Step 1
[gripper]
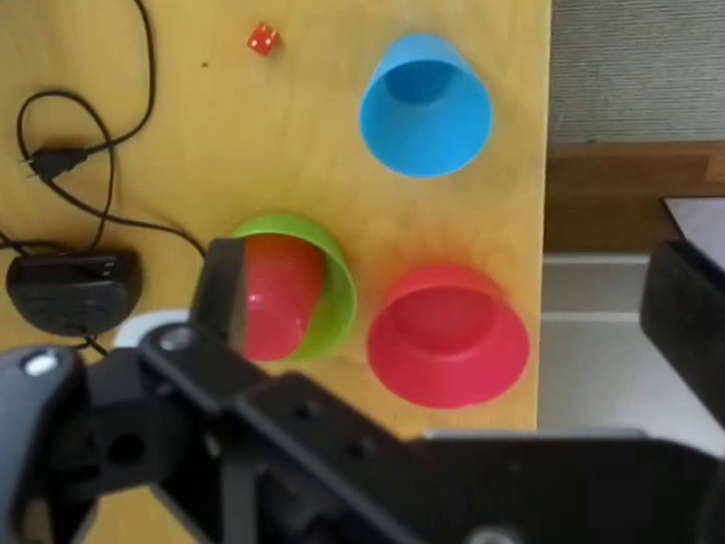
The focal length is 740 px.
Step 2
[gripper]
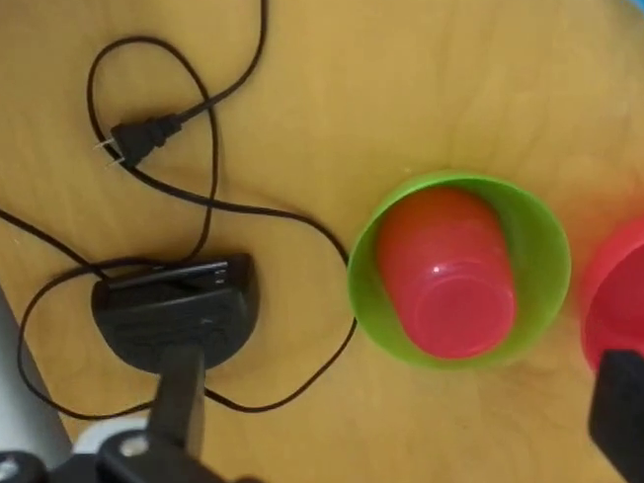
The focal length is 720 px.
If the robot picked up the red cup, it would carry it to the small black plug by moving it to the left in the frame.
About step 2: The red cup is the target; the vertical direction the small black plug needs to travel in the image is down.
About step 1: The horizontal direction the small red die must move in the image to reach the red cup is right.
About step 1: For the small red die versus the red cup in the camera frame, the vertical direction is up.
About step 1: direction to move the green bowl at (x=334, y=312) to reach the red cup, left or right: right
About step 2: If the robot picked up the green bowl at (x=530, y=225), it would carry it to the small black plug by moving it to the left in the frame.
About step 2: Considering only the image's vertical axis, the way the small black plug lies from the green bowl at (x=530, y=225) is up.
